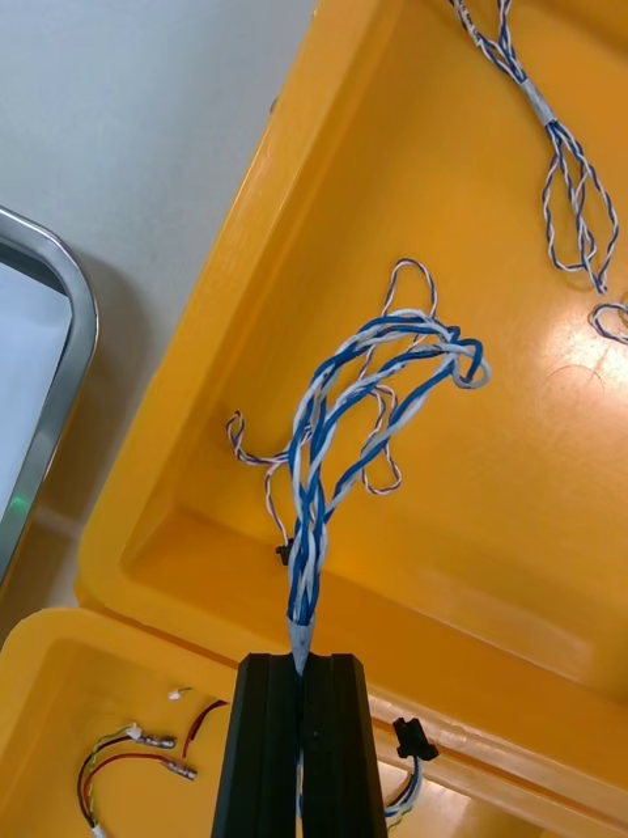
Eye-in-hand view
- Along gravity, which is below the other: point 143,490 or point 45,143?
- point 45,143
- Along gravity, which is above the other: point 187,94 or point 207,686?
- point 207,686
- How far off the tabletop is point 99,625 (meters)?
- 0.067 meters
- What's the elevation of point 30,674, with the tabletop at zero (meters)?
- 0.068 meters
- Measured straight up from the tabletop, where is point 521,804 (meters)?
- 0.062 meters
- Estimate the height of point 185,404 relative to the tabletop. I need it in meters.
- 0.066 meters
